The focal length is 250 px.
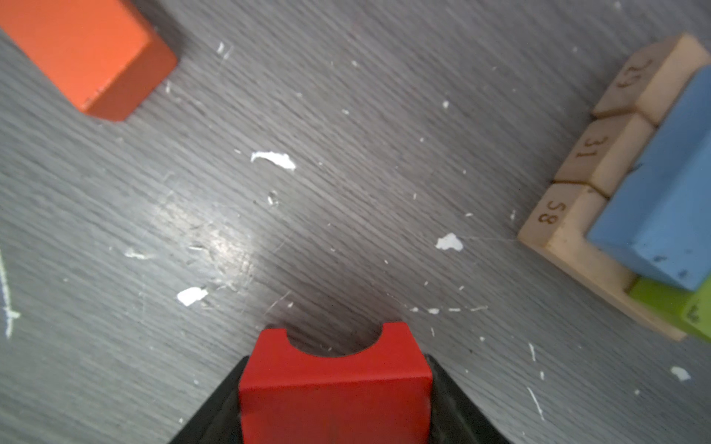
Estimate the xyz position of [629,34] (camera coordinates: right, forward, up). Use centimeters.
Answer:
(10.5, 9.1, 6.5)

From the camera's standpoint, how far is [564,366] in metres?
0.12

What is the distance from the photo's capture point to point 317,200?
0.313 ft

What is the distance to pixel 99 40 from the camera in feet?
0.23

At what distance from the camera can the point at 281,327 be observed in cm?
10.4

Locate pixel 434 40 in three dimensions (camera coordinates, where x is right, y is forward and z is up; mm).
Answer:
(33, 87, 60)

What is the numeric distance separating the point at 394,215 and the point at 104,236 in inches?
4.34

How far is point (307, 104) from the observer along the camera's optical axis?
89 millimetres

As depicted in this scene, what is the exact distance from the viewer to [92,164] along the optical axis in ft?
0.29

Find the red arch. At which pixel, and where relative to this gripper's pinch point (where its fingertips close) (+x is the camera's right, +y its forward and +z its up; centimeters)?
[335, 388], offset (-0.1, -1.9, 0.4)

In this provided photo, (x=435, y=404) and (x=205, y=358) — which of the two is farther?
(x=205, y=358)

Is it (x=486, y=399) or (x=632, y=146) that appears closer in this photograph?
(x=632, y=146)

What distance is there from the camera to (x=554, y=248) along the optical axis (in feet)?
0.29

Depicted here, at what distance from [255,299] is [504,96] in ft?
0.40

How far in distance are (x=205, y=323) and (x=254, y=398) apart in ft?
0.14

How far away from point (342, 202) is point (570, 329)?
116 mm

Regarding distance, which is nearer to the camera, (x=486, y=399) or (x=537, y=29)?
(x=537, y=29)

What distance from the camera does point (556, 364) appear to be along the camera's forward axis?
115mm
